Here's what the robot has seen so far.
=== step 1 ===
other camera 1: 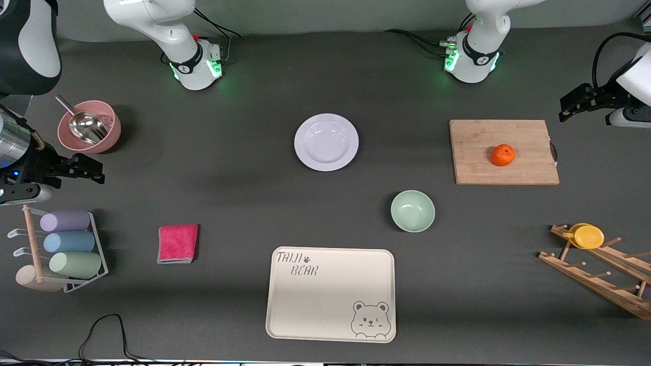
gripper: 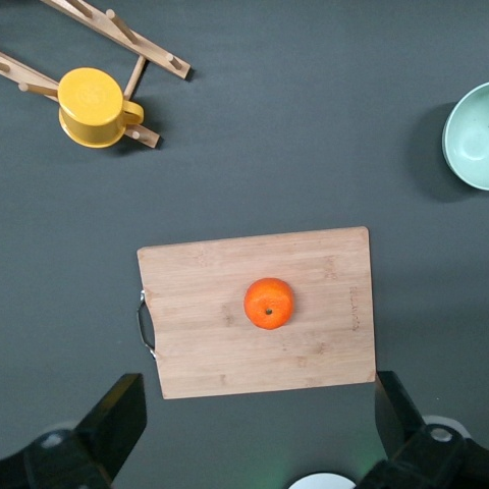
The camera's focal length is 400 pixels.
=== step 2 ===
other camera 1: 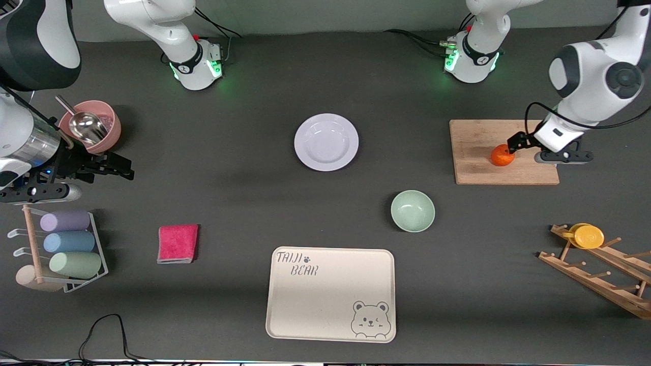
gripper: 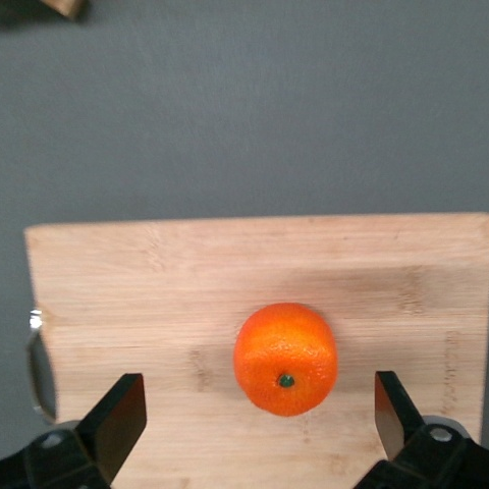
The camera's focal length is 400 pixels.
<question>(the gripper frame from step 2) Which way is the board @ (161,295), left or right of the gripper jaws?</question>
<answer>left</answer>
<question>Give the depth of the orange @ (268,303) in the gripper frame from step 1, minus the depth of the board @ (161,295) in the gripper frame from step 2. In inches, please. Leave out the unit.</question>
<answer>9.2</answer>
